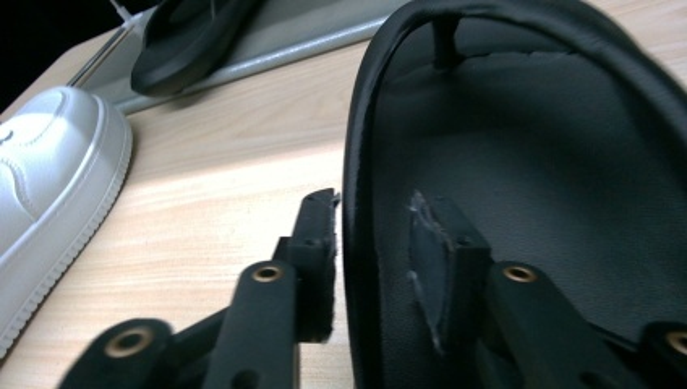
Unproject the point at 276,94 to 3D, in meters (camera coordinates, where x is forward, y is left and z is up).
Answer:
(0.252, 0.048, 0.071)

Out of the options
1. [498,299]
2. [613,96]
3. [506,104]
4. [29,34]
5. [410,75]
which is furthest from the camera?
[29,34]

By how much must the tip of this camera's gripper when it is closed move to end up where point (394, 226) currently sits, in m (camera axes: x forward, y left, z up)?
(0.034, -0.012, -0.007)

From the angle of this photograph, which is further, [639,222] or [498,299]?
[639,222]

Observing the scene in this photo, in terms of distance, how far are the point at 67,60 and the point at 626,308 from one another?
2.493 ft

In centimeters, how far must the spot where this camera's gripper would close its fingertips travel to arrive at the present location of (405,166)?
6.2

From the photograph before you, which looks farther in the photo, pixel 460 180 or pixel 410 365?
pixel 460 180

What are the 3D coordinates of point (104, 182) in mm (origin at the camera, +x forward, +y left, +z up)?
(246, 168, 8)

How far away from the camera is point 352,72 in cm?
23.2

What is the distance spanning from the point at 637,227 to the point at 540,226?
0.025 metres

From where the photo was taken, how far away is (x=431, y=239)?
8.3 cm

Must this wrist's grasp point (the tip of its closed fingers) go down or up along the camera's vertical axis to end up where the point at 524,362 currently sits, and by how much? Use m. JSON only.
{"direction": "down", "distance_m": 0.018}

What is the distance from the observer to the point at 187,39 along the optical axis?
28.6 centimetres

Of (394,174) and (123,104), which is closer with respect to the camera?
(394,174)

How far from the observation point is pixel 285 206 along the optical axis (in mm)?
183

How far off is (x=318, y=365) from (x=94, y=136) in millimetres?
235

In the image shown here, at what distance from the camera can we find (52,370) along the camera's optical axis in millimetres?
178

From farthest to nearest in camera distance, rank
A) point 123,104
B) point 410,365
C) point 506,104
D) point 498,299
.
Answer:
point 123,104 > point 506,104 > point 410,365 > point 498,299

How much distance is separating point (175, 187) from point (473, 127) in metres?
0.187

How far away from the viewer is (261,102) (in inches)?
10.01

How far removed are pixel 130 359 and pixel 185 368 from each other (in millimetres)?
11

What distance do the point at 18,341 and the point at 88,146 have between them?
126 millimetres

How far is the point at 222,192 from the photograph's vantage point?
0.688 ft

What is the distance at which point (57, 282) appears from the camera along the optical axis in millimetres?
220

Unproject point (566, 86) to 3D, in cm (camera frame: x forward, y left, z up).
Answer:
(15.8, -10.1, 4.8)

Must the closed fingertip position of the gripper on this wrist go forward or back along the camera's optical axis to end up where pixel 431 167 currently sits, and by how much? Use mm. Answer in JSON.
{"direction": "forward", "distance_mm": 50}

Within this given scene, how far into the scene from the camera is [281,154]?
20.9 cm
